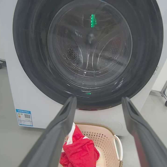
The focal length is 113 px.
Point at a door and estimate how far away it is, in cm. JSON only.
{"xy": [87, 51], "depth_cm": 40.1}
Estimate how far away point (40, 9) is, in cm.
28.6
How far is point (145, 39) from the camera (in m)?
0.35
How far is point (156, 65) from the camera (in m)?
0.35
